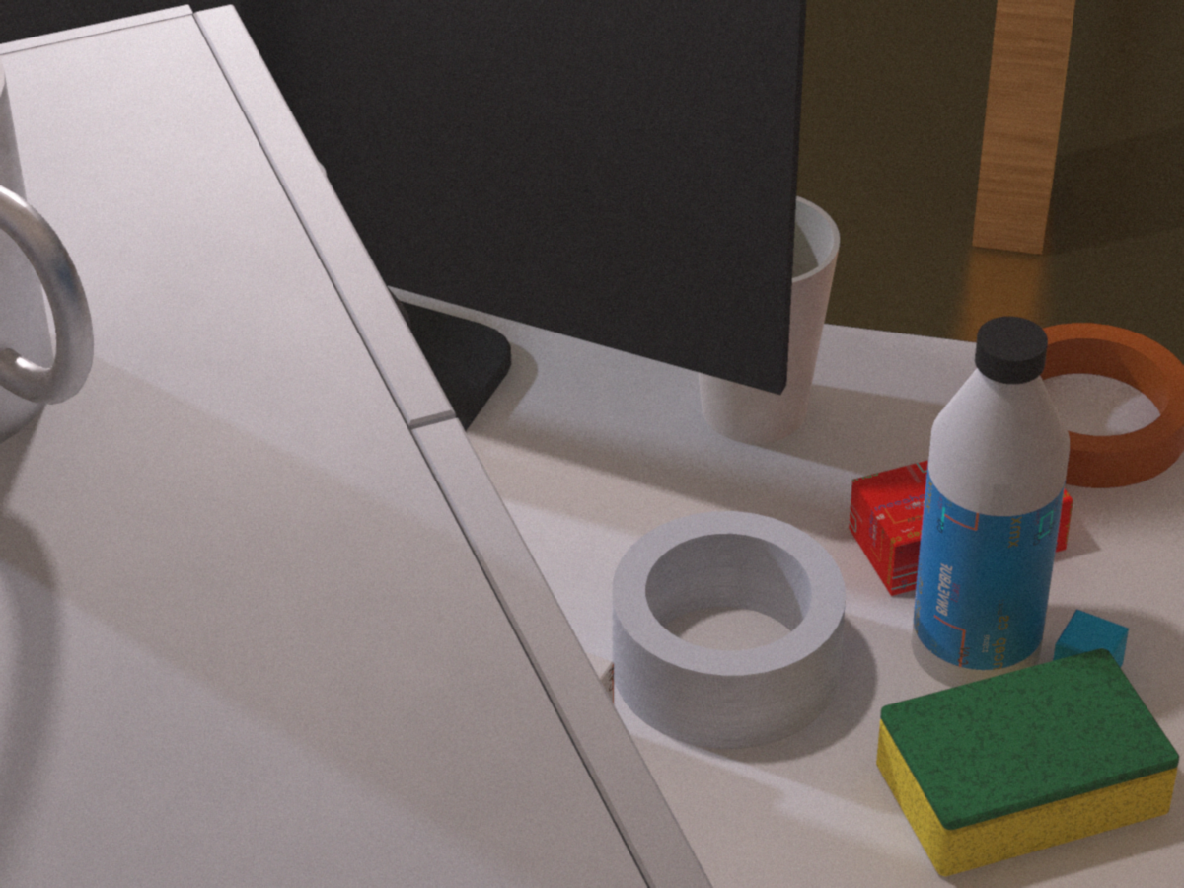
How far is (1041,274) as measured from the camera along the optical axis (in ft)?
9.404

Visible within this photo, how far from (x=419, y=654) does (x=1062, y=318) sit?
7.047ft

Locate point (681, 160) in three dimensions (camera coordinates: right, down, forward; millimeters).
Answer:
(39, -125, 1254)

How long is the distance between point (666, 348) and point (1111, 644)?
24.6 cm

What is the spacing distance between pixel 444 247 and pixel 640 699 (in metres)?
0.237

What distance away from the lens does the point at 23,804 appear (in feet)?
2.292

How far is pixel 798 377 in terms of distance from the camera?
1.412m

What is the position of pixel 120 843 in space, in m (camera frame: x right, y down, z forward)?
(-0.115, 0.097, 0.689)

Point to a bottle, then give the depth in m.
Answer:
(991,513), 1.233 m

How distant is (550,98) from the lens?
4.144 ft

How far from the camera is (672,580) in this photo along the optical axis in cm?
132.6

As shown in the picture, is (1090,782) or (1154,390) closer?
(1090,782)

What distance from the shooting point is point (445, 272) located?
1358 mm

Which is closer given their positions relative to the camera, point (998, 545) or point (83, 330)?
point (83, 330)

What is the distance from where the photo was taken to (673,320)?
1316 mm

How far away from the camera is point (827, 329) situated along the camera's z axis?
150.6 cm

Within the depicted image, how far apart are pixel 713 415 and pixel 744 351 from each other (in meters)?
0.131

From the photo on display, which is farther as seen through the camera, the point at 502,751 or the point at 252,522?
the point at 252,522
